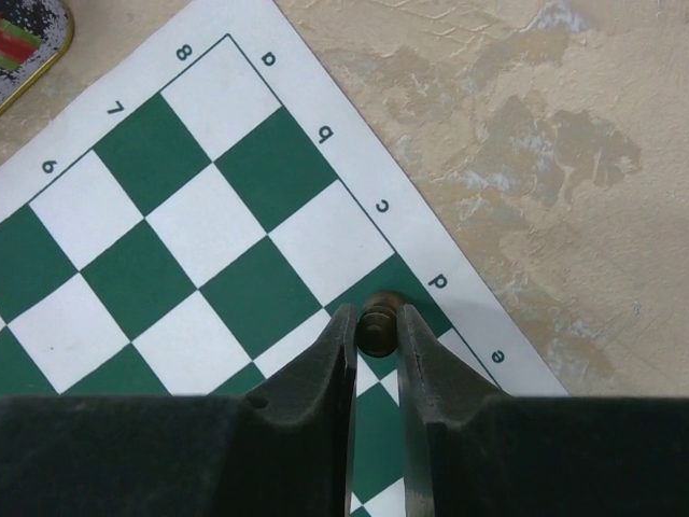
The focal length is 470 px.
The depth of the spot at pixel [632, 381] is 17 cm.
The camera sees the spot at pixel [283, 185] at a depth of 19 cm.
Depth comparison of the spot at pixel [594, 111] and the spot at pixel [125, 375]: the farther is the spot at pixel [125, 375].
